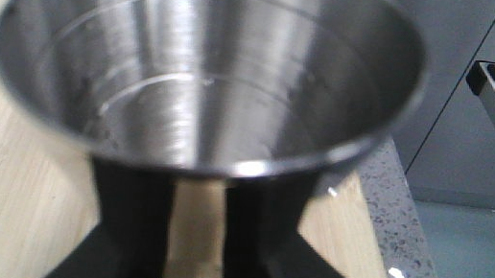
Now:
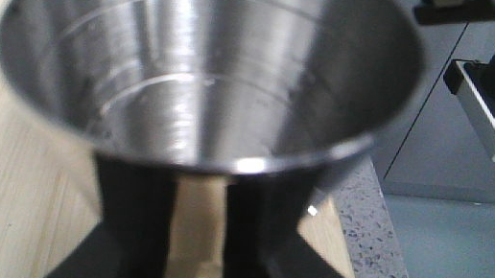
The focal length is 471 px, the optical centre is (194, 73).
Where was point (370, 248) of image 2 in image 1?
[395, 234]
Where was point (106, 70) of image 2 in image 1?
moved
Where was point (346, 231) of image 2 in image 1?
[372, 217]
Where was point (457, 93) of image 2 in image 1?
[479, 94]
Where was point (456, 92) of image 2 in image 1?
[478, 93]
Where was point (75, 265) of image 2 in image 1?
on the gripper
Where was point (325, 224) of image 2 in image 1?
[353, 208]
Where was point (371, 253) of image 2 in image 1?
[396, 239]
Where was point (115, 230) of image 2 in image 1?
on the gripper
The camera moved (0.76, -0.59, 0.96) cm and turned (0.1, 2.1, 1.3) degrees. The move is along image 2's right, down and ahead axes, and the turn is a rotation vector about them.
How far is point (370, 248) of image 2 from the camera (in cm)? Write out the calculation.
Match in image 1: (395, 234)
Lens distortion: small
Corrected for the turn = (395, 234) rotated by (-0.1, -2.1, -1.3) degrees = (379, 228)
Shift in y = 228 - 248 = -20 px
Pixels from centre = 228 - 73 = 155 px
Depth = (focal length * move down - pixels from centre * move ahead) / shift = (471 * (-0.59) - 155 * 0.96) / (-20) = (-277.89 - 148.8) / (-20) = -426.69 / (-20) = 21.3 cm
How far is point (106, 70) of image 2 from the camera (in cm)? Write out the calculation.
Match in image 1: it moved, so can't triangulate
Estimated depth ~ 10.7 cm
